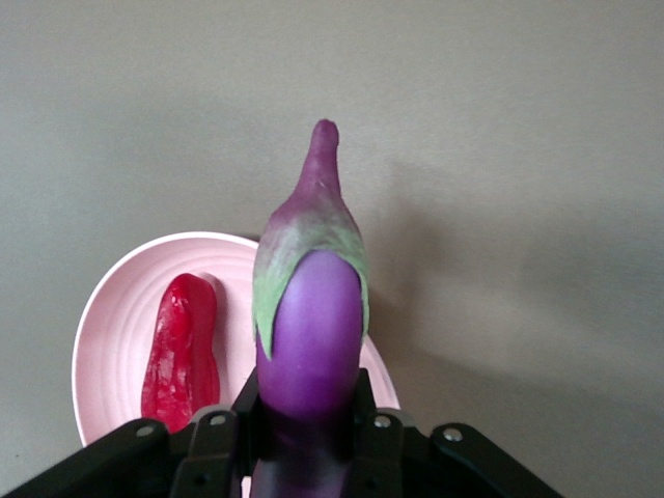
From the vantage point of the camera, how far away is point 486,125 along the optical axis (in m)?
0.17

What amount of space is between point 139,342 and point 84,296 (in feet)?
0.20

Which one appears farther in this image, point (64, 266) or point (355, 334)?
point (64, 266)

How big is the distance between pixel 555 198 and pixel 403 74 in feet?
0.28

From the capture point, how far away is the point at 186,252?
0.21 m

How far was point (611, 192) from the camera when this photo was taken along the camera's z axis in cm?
15.9

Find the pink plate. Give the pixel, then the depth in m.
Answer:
(108,341), 0.236 m

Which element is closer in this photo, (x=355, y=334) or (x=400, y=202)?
(x=355, y=334)

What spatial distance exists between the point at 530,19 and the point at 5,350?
38.9 cm

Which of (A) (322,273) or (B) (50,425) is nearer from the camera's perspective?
(A) (322,273)

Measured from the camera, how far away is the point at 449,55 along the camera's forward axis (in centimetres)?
17.3

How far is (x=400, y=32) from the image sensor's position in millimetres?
179

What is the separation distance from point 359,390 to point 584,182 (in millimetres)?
122

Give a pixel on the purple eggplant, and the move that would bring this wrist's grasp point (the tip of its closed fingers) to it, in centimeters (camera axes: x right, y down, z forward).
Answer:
[310,338], offset (0.4, -3.9, -5.6)

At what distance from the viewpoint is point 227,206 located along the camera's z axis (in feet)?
0.72

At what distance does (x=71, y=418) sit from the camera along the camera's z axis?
0.925 feet

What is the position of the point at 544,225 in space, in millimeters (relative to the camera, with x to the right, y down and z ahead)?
(88, -12, 168)

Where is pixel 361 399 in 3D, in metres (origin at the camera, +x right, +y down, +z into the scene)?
(0.009, 0.049, 0.134)

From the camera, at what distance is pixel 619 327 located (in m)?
0.16

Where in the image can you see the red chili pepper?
[183,352]
